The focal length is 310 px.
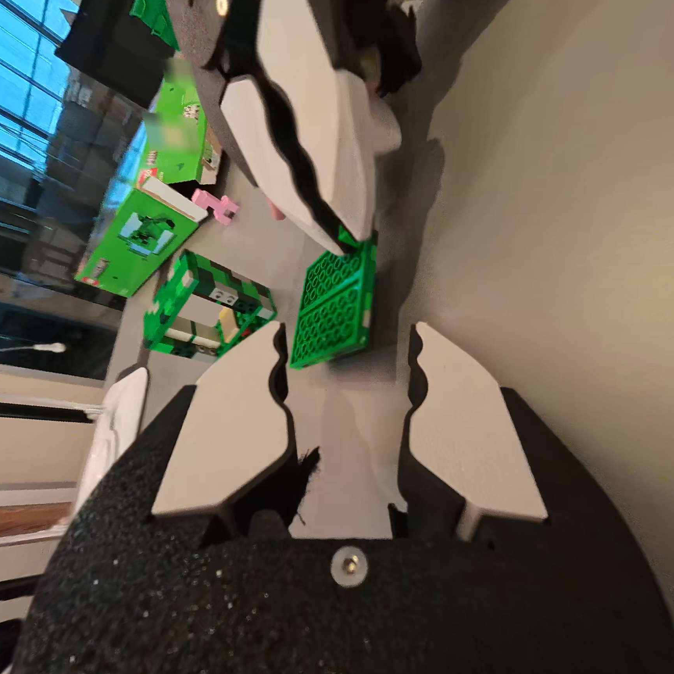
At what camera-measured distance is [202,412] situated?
0.271ft

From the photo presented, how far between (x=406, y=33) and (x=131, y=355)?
1.594 feet

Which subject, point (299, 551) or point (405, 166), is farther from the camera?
point (405, 166)

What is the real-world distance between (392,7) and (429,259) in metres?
0.108

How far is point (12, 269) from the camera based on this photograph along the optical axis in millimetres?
3698

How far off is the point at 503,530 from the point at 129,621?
0.061m

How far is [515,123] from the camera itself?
5.68 inches

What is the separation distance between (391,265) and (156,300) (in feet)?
0.530

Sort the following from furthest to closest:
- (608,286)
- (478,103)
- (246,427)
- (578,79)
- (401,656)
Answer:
(478,103)
(578,79)
(608,286)
(246,427)
(401,656)

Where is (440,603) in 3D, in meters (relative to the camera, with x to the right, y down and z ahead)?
(0.015, 0.039, 0.044)

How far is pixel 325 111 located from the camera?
0.376 feet

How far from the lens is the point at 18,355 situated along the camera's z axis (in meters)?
2.998

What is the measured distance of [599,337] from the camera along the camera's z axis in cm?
9.9

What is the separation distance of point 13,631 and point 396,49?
2.622m

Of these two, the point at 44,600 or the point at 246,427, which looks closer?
the point at 44,600

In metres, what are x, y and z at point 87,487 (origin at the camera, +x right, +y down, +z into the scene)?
(-0.304, 0.184, 0.386)

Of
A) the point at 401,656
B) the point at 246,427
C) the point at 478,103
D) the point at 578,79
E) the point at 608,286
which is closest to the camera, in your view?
the point at 401,656

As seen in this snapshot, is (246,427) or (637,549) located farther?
(246,427)

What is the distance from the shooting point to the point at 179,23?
0.488ft

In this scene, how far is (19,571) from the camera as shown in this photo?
2.559 metres

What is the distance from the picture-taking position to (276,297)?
0.241m

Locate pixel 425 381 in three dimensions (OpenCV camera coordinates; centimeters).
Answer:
(2.6, 1.4, 9.3)
